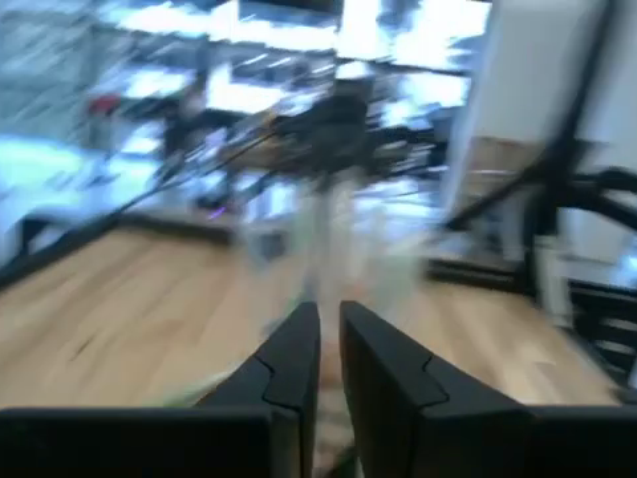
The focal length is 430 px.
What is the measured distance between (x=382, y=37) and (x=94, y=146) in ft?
8.695

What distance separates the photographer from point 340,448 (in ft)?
1.062

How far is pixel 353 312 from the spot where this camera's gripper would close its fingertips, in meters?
0.013

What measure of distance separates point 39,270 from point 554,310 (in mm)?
739

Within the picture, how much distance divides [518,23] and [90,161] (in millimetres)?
3790

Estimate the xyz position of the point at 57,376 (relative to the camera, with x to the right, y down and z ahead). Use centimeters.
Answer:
(-22.9, 12.1, 36.0)

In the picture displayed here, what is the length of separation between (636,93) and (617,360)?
3.532m

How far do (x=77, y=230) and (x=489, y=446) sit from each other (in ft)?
2.358

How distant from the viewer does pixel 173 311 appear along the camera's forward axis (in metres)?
0.504

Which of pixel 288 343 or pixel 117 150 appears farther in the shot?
pixel 117 150

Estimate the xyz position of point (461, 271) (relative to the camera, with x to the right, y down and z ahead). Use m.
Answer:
(0.248, 0.057, 0.766)

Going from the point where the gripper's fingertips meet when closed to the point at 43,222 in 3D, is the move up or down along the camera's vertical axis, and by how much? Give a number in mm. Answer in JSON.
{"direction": "up", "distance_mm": 46}

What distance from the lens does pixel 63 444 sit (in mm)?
33

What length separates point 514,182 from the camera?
706 mm

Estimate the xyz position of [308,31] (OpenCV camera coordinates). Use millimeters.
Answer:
(-83, -1658, 3432)

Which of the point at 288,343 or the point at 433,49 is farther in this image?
the point at 433,49

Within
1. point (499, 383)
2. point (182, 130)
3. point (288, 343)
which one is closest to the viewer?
point (288, 343)

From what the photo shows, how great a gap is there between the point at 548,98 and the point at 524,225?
3333 millimetres

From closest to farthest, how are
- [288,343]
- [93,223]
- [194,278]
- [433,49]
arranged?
1. [288,343]
2. [194,278]
3. [93,223]
4. [433,49]

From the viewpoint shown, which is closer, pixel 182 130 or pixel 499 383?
pixel 499 383

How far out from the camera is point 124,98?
11.918ft

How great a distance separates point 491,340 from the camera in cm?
56.9

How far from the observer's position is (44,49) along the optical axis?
11.721 ft

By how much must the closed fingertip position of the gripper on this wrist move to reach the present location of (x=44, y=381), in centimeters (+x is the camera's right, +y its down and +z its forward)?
(-23.9, 10.3, 24.2)

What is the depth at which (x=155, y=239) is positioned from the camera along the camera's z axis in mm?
729

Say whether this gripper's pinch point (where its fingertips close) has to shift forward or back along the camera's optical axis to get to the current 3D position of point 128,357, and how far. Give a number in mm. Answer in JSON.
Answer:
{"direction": "forward", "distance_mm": 295}

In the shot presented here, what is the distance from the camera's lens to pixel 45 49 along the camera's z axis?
3.574 m
